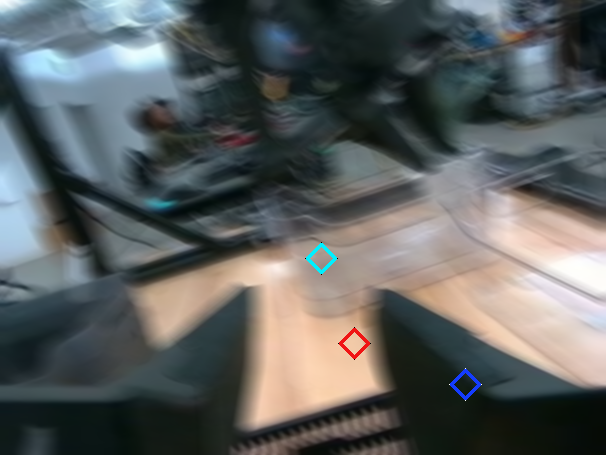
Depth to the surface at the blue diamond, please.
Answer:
65 millimetres
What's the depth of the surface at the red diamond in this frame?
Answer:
410 millimetres
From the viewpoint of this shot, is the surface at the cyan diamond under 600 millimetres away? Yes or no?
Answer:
yes
